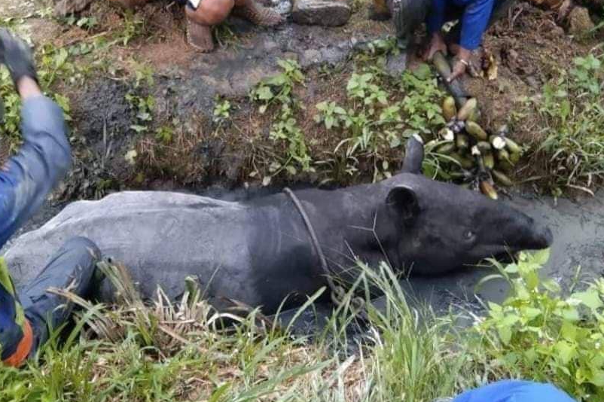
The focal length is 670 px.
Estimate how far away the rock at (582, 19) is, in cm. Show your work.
Opposite edges: (577, 5), (577, 37)
True size: about 24.2 cm
Apparent size = 37 - 5 = 32 px
Distance = focal length * true size / apparent size = 670 * 24.2 / 32 = 506.7 cm
